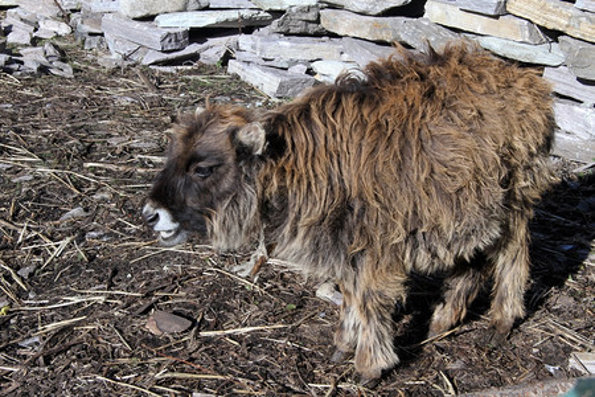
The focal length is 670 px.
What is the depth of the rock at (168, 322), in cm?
537.9
